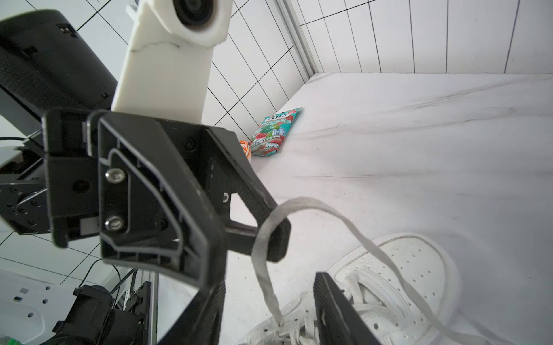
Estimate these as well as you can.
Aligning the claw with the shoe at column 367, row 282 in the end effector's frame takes 9 cm right and 8 cm down.
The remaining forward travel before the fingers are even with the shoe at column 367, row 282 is 5 cm.
